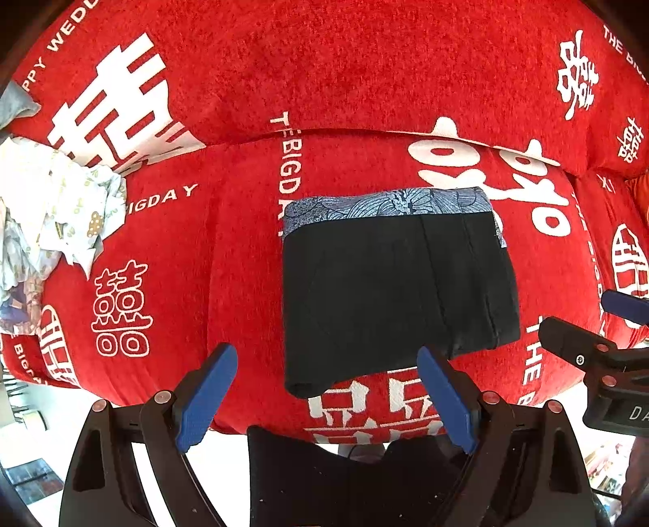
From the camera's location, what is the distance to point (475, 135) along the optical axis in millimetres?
321

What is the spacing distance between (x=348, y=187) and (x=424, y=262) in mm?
174

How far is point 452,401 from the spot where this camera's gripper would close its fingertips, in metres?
0.072

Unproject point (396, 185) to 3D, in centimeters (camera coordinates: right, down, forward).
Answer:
(10.8, -13.9, 35.9)

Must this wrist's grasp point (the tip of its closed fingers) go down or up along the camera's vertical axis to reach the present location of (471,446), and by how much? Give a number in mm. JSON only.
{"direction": "down", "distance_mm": 20}

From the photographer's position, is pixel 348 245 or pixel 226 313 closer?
pixel 348 245

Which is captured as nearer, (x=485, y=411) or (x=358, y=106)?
(x=485, y=411)

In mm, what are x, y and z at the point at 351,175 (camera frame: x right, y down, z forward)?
(39, -157, 370)

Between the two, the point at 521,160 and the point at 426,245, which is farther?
the point at 521,160

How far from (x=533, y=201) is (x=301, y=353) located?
478 mm

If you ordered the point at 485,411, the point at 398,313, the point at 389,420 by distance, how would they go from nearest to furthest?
the point at 485,411, the point at 398,313, the point at 389,420

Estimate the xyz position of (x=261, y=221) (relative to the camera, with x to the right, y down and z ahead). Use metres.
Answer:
(-0.102, -0.084, 0.374)

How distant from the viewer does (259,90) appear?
294 mm

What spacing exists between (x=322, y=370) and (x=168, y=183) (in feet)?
1.478

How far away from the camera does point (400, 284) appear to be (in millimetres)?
259

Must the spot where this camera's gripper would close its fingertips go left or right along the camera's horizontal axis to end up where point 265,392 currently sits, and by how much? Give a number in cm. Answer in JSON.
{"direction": "left", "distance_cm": 8.9}

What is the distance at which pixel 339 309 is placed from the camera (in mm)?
256

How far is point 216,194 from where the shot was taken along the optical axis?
413mm

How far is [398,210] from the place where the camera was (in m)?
0.272

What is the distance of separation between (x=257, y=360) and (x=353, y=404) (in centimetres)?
14.9

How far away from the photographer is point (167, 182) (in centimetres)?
40.6

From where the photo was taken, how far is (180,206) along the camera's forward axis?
398mm

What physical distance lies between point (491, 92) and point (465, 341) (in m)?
0.379

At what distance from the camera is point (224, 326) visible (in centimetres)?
35.4

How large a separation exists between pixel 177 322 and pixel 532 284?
1.914 ft

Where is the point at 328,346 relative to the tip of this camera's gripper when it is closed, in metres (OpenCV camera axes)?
(0.002, 0.038, 0.119)

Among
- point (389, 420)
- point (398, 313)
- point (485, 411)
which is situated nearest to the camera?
point (485, 411)
